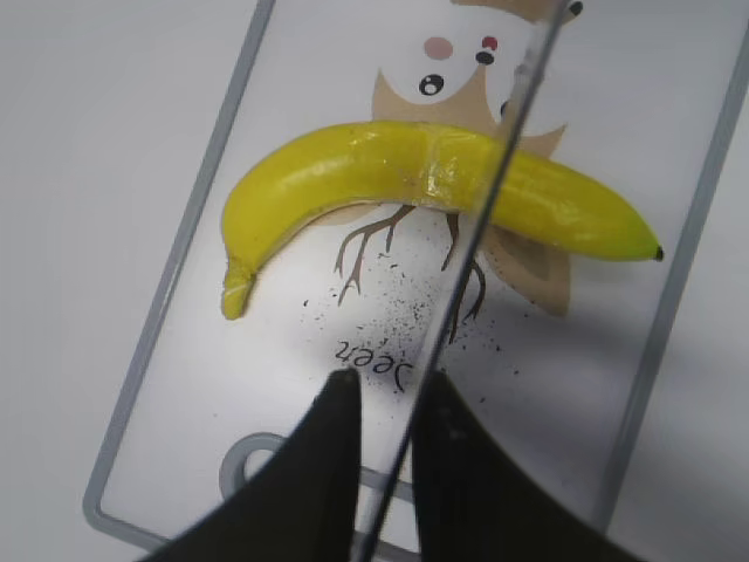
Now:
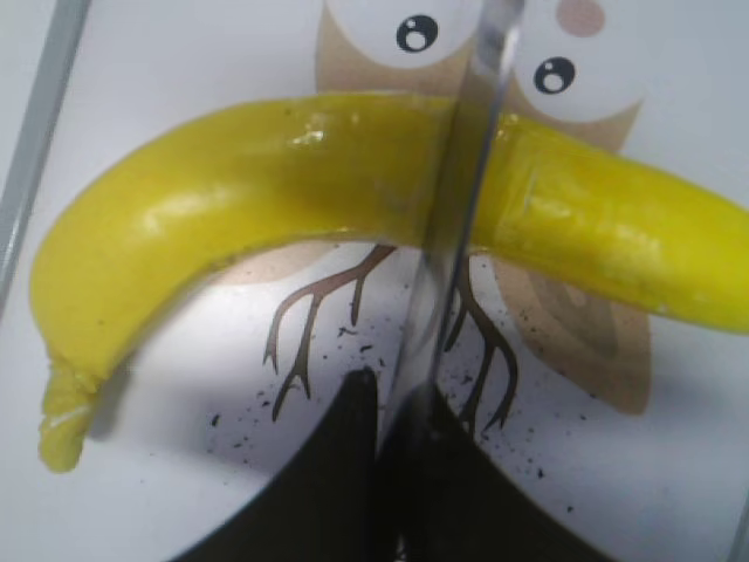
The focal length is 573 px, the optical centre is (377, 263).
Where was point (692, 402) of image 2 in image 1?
[597, 310]
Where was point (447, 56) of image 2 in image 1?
[450, 97]
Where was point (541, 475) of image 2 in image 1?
[498, 350]
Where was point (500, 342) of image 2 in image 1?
[475, 266]
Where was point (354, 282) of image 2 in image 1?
[388, 227]
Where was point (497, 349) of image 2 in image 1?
[473, 270]
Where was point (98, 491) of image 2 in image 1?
[244, 339]
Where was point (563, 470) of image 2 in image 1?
[512, 347]
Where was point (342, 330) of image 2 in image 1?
[380, 255]
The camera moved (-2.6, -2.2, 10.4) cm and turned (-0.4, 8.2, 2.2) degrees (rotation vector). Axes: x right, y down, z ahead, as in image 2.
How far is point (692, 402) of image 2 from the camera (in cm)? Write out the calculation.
Match in image 1: (597, 310)
Lens distortion: small
With the camera's turn undone = (597, 310) rotated by (0.4, -8.2, -2.2) degrees = (509, 297)
Parallax in x = 509 - 692 = -183 px
Pixels from centre = 509 - 377 = 132 px
Depth = (focal length * move right - pixels from centre * move ahead) / parallax = (573 * (-2.6) - 132 * 10.4) / (-183) = (-1489.8 - 1372.8) / (-183) = -2862.6 / (-183) = 15.6 cm
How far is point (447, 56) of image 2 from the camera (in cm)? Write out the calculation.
Match in image 1: (450, 97)
Lens distortion: small
With the camera's turn undone = (450, 97) rotated by (0.4, -8.2, -2.2) degrees = (361, 93)
Parallax in x = 361 - 447 = -86 px
Pixels from centre = 361 - 377 = -16 px
Depth = (focal length * move right - pixels from centre * move ahead) / parallax = (573 * (-2.6) - (-16) * 10.4) / (-86) = (-1489.8 - (-166.4)) / (-86) = -1323.4 / (-86) = 15.4 cm
